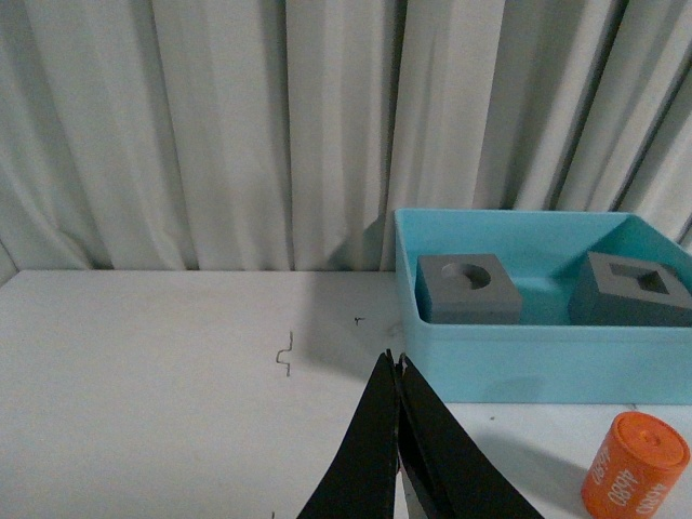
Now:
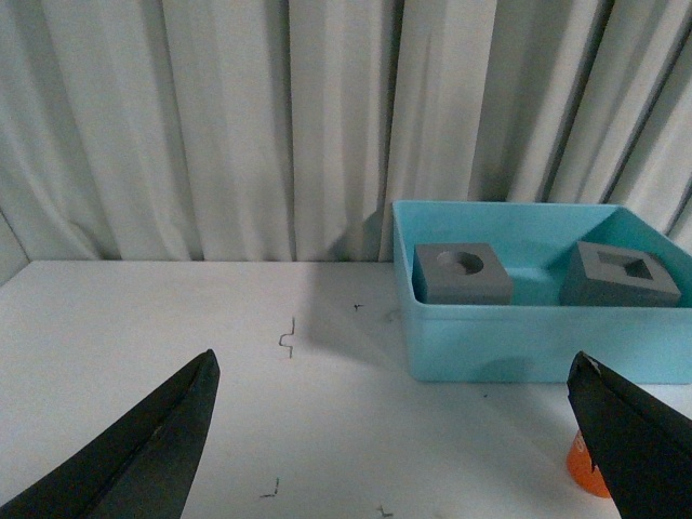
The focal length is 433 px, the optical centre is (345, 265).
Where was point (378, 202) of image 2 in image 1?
[380, 210]
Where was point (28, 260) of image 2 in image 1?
[16, 269]
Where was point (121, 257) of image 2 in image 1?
[113, 267]
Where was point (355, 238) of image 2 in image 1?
[355, 246]
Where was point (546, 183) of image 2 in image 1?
[555, 188]
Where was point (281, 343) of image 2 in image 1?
[278, 360]
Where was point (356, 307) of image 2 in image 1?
[356, 320]
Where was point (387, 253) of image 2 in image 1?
[389, 262]
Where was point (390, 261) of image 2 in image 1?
[393, 271]
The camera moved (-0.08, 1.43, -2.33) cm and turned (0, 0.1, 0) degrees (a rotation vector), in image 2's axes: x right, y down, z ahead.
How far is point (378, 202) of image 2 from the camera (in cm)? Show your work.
Same point in image 1: (380, 210)
Lens distortion: small
With the camera's turn undone = (380, 210) rotated by (0, -0.1, 0) degrees = (379, 210)
Shift in y = 210 − 202 = 8 px, too small to triangulate
Estimated depth ≈ 58.8 cm
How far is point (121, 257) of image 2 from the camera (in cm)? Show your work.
Same point in image 1: (113, 267)
Lens distortion: small
With the camera's turn undone = (113, 267) rotated by (0, -0.1, 0) degrees = (112, 267)
Shift in y = 267 − 257 = 10 px
Pixels from centre = 267 − 265 = 2 px
Depth = (focal length × move down − pixels from centre × move ahead) ÷ shift = (433 × 1.43 − 2 × (-2.33)) ÷ 10 = (619.19 − (-4.66)) ÷ 10 = 623.85 ÷ 10 = 62.4 cm
